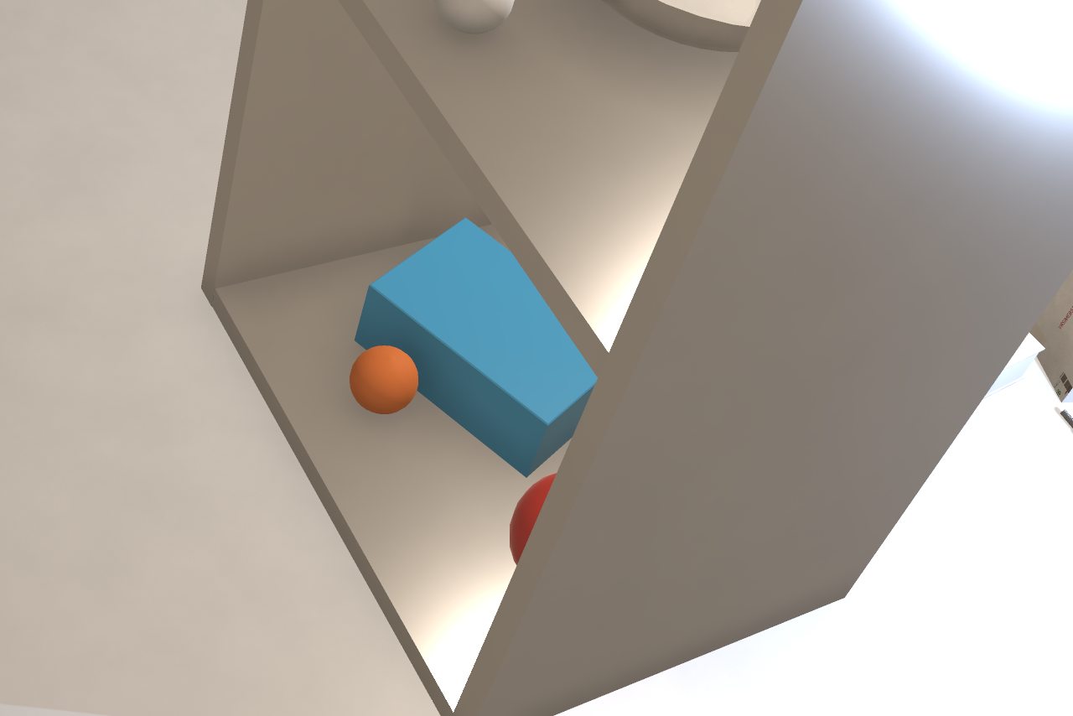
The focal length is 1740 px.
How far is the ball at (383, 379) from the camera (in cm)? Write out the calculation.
Real span: about 4.2 cm
Edge pixels: (383, 345), (383, 413)
Span in pixels = 413 - 345 = 68 px
Distance = focal length * real span / span in pixels = 1740 * 4.2 / 68 = 107.5 cm
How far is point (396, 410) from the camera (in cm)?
107.8
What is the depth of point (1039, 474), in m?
1.229
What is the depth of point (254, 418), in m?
1.087
